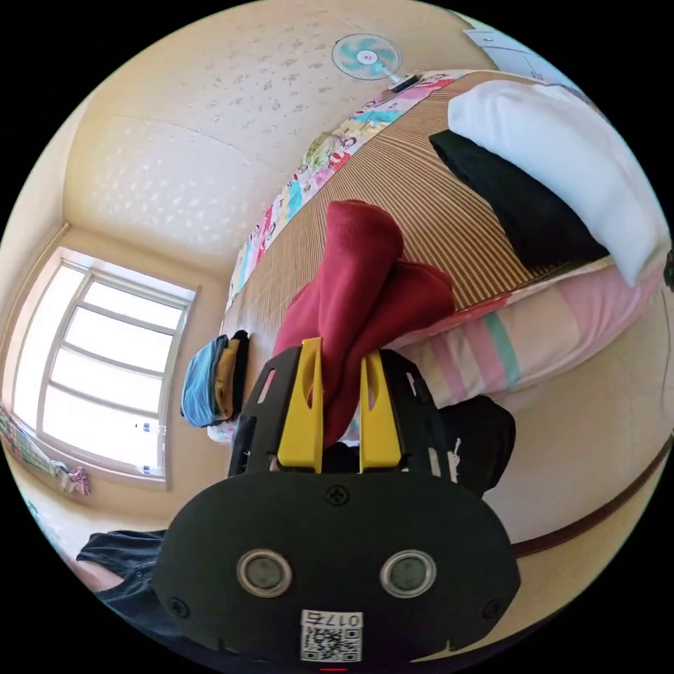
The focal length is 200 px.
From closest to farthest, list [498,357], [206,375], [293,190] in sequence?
[498,357] → [206,375] → [293,190]

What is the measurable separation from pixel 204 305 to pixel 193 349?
2.215ft

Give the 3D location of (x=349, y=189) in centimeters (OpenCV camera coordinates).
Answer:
(6.3, -67.6, 69.9)

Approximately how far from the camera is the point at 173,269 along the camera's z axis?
86.90 inches

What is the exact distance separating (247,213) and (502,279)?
2.64 meters

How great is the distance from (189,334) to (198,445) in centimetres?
143.1

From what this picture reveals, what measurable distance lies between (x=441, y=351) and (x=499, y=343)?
0.318 feet

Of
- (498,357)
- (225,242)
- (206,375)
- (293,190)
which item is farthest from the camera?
(225,242)

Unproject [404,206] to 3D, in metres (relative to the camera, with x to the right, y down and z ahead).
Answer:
(0.190, -0.385, 0.445)

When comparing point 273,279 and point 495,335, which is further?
point 273,279

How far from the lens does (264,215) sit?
78.78 inches

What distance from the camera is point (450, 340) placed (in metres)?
0.29

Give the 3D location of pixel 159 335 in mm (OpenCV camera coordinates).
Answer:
(-2474, -129, 2097)

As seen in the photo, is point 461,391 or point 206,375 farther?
point 206,375

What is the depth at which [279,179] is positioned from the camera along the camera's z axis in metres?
1.65

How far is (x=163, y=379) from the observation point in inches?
76.90

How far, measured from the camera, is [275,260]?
110.1cm

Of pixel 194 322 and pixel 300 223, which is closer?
pixel 300 223

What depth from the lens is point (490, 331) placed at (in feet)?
0.82

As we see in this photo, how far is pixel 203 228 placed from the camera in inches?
76.79

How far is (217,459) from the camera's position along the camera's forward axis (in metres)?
1.92

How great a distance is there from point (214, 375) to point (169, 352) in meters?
2.11

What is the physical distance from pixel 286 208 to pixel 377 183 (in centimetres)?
110.1
